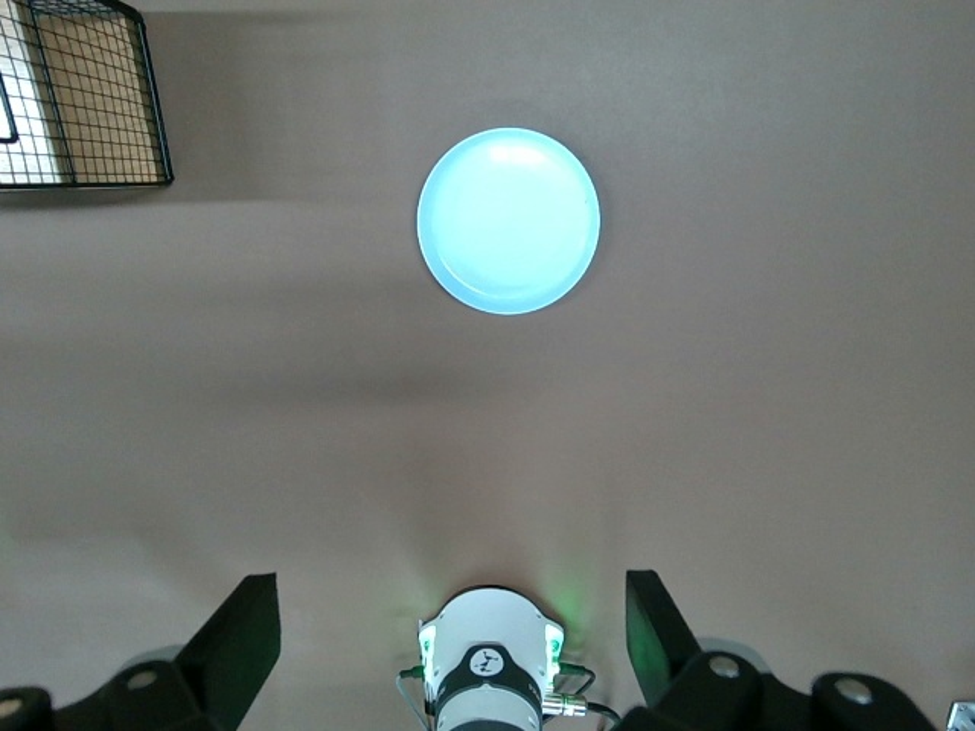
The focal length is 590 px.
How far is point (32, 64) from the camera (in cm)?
43.3
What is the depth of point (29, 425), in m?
0.700
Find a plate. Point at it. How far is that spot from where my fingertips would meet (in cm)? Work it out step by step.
Where the fingertips would meet: pixel (452, 582), depth ~ 16.4 cm
Plate: pixel (509, 206), depth ~ 60.7 cm
Forward = object depth - fingertip depth = 60.7 - 16.4 = 44.3 cm
Right of the fingertips ~ 3.0 cm
Down from the fingertips ~ -22.6 cm
Total distance = sqrt(forward**2 + right**2 + down**2) = sqrt(44.3**2 + 3.0**2 + (-22.6)**2) = 49.8 cm
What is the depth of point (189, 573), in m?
0.765
